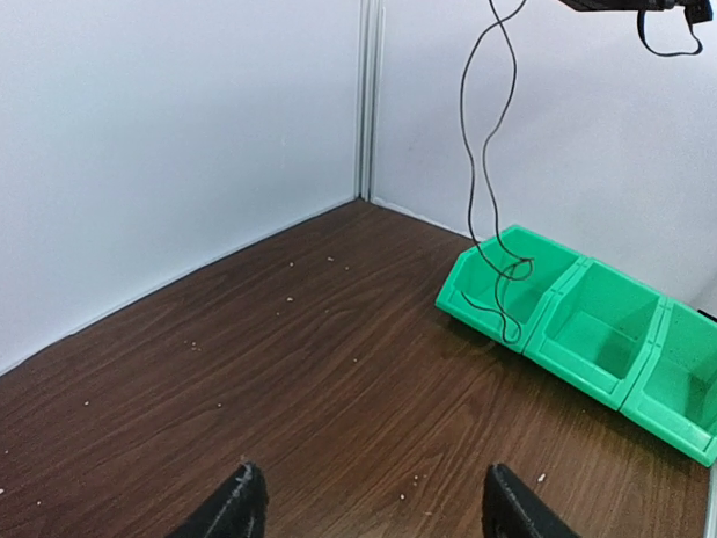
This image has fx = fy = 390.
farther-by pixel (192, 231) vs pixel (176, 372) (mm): 177
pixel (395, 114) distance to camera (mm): 725
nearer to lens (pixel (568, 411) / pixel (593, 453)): pixel (593, 453)
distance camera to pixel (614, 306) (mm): 434
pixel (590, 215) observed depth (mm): 550
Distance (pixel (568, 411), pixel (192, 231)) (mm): 552
